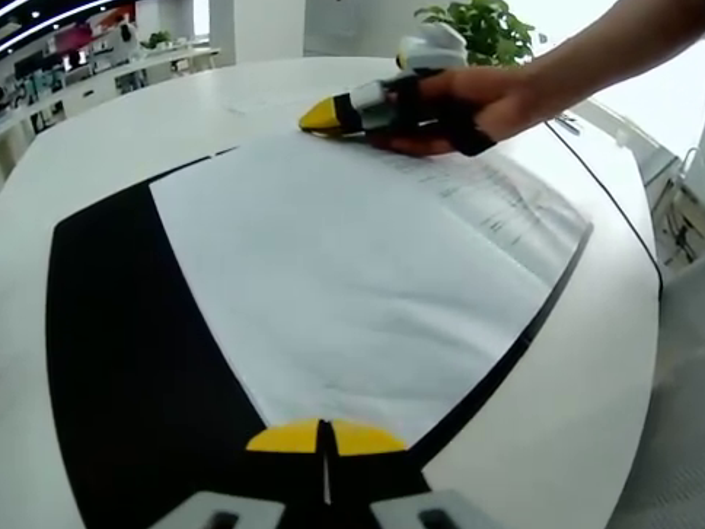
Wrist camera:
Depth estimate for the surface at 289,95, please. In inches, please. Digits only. 18.9
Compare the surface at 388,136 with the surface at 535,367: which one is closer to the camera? surface at 535,367
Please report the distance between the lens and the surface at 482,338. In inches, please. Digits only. 6.1
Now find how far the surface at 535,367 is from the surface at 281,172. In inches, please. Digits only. 9.6
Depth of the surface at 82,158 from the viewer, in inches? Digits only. 11.8
